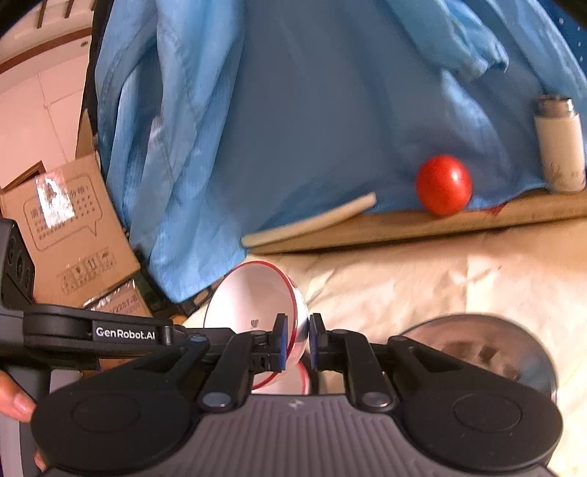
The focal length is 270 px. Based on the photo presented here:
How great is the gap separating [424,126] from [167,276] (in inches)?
17.02

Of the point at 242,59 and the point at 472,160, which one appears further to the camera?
the point at 242,59

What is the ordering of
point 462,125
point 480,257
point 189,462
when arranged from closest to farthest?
point 189,462 < point 462,125 < point 480,257

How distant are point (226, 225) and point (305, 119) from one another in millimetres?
224

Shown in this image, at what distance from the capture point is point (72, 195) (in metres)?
0.27

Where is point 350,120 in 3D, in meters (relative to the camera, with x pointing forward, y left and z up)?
(0.347, -0.074, 0.188)

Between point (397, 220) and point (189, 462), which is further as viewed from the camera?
point (397, 220)

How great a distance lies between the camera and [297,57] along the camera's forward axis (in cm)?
32.5

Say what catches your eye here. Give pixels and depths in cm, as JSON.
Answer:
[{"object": "red-rimmed bowl", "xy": [253, 297], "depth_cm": 18.6}]

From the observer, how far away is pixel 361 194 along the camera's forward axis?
40.5 centimetres

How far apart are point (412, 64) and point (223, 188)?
1.135 ft

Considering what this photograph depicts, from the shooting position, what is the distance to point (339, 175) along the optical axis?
15.88 inches

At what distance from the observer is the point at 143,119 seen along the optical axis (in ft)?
1.01

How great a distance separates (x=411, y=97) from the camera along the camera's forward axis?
26.3 centimetres

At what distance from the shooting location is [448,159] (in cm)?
26.7

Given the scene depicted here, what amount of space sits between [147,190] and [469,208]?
0.39 m

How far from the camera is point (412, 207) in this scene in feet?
1.12

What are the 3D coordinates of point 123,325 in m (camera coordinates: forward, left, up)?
(0.123, 0.096, -0.039)
